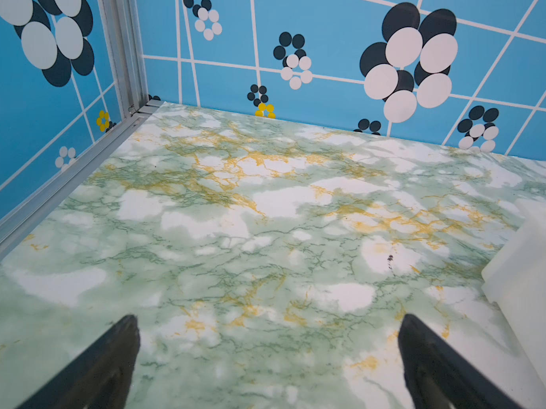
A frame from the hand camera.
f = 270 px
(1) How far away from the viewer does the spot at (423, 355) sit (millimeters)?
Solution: 84 mm.
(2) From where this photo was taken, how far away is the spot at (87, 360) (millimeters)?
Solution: 76 mm.
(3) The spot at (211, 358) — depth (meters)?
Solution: 0.183 m.
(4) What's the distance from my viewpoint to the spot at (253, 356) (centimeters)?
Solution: 18.7 cm.
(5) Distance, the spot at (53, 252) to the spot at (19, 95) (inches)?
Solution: 6.9 in.
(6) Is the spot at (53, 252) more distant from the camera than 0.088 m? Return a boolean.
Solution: True
